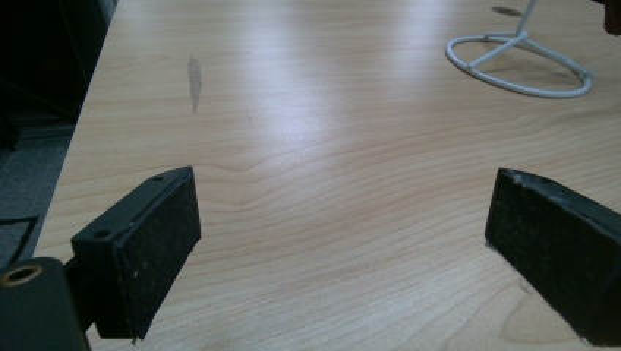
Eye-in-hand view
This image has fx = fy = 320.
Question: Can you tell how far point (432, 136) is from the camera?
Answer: 22.0 cm

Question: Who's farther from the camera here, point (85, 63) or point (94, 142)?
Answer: point (85, 63)

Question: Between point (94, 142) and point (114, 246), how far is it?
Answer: 16.1 cm

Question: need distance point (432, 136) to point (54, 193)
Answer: 22.5 cm

